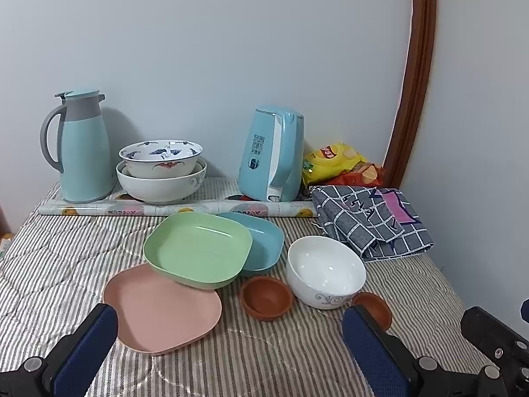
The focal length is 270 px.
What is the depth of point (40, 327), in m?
0.282
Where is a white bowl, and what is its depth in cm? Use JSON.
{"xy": [326, 273], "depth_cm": 40.7}
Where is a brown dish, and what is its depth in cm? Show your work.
Location: (265, 297)
Opposite edges: (252, 278), (279, 316)
Size in the image = √((279 − 252)² + (316 − 278)²) = 47 px
Actual size ≈ 6.6 cm
Distance = focal length × actual size ÷ size in the image = 270 × 6.6 ÷ 47 = 37.9 cm
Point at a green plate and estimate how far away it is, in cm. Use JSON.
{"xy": [197, 250], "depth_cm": 40.1}
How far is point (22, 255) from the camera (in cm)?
38.4
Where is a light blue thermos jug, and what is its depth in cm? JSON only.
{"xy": [88, 177], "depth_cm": 50.8}
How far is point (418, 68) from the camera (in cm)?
53.2
